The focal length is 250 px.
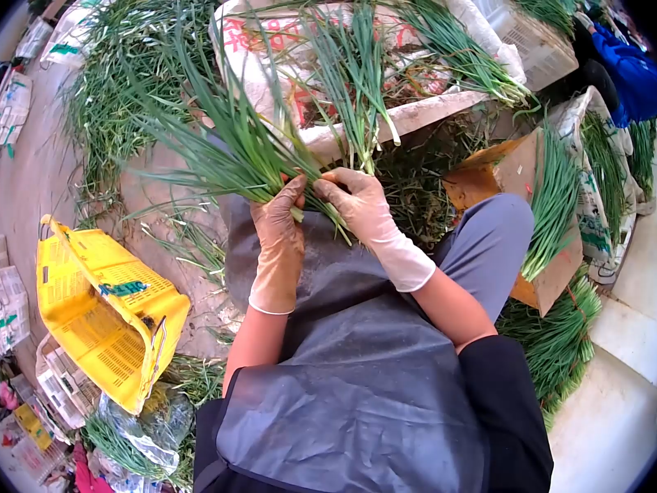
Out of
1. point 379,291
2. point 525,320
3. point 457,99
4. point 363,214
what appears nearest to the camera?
point 363,214

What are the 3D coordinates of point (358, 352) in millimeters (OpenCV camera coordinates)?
(39, 137, 306)

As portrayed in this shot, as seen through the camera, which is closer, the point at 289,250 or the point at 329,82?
the point at 289,250

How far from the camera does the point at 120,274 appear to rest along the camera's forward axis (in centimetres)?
61.4

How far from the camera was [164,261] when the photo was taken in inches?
32.75

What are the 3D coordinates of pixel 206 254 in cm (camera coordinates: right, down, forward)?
(-43.7, 2.7, 83.2)

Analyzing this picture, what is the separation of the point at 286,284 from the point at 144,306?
573mm

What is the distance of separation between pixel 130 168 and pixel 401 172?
104.5 cm

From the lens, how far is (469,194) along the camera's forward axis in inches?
26.01

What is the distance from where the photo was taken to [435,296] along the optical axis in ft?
1.095

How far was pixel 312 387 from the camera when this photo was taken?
23.3 centimetres

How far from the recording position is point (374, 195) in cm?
30.2

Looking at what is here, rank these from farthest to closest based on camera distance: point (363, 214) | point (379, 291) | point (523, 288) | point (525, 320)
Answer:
point (525, 320) > point (523, 288) > point (379, 291) > point (363, 214)

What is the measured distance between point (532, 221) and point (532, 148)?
27.9cm

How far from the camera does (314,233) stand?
0.474 m

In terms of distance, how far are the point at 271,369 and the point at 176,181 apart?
1.064ft

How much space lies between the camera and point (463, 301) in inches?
12.68

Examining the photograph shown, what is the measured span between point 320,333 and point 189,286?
2.375 feet

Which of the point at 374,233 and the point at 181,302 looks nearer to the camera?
the point at 374,233

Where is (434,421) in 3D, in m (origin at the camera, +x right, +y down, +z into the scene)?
(0.097, 0.156, 0.171)

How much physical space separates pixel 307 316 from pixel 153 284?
67.7 cm

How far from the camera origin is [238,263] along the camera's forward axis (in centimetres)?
44.2

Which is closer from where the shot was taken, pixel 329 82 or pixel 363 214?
pixel 363 214
